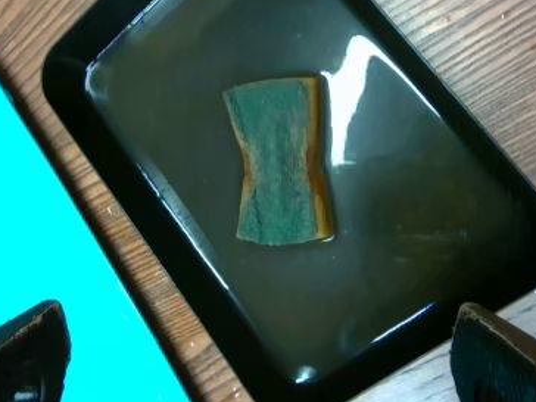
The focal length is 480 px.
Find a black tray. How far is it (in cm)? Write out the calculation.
Location: (237, 8)
Opposite edges: (164, 265), (415, 50)
Size in the image = sqrt((415 - 164)^2 + (265 - 50)^2) = 330 px
Actual size ≈ 19.0 cm
Depth = focal length * actual size / size in the image = 480 * 19.0 / 330 = 27.6 cm
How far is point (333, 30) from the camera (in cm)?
28.2
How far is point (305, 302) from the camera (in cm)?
29.4
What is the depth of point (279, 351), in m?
0.300
